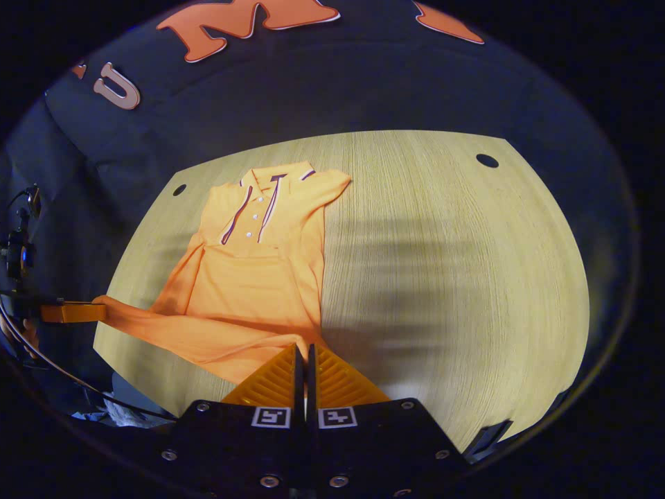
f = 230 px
Prompt: Distance between point (276, 260) and point (474, 356) please
I need it in m. Number only.
Response: 0.297

Prompt: Is distance camera to point (276, 260) smaller than 0.2 m? (Y/N)
Response: N

Prompt: Out of point (303, 208) and point (316, 389), which is closer in?
Response: point (316, 389)

Prompt: By what amount is point (171, 120) deeper than point (474, 356)? I need it in m. Number only.
Response: 0.237

Prompt: What depth would a depth sensor at the camera report for point (457, 221)? I need it in m. Number only.
Response: 0.298

Prompt: distance camera point (333, 408)
I need it in m. Number only.
Response: 0.067

